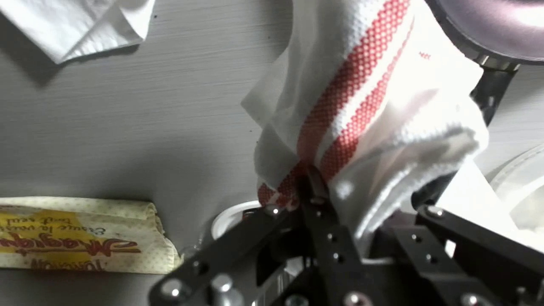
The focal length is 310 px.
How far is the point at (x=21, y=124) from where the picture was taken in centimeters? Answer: 42.1 cm
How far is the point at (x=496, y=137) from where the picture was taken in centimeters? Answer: 40.4 cm
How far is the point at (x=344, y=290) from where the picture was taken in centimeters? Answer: 7.4 cm
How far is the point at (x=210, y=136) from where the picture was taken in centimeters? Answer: 41.9 cm
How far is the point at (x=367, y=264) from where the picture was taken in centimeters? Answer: 9.6 cm
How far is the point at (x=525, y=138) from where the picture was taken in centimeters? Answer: 40.6 cm
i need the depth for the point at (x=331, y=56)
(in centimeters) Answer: 11.7 cm
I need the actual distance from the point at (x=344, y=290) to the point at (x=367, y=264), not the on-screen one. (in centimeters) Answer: 2.5 cm
